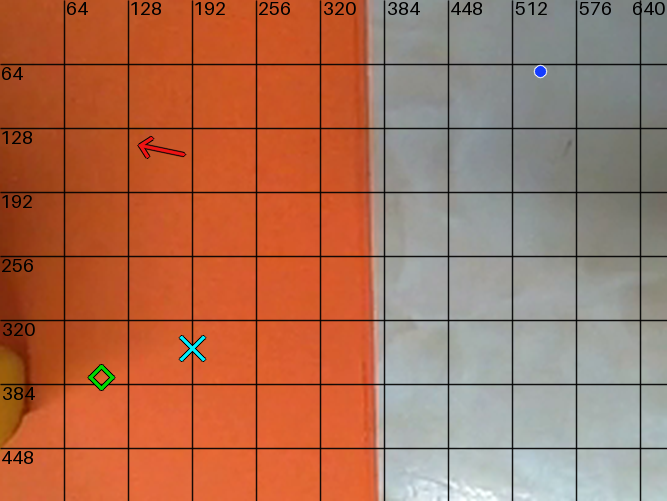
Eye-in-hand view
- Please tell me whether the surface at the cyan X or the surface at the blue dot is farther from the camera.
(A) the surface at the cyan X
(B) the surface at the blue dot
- (A)
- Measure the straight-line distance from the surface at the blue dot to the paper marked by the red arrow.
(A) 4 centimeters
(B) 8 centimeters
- (B)
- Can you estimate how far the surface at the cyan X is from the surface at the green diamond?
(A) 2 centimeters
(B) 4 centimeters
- (A)
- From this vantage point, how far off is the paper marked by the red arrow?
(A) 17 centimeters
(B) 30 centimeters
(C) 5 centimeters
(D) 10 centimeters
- (A)
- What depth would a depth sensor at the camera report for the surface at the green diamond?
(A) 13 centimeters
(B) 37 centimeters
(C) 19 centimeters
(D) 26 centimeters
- (C)
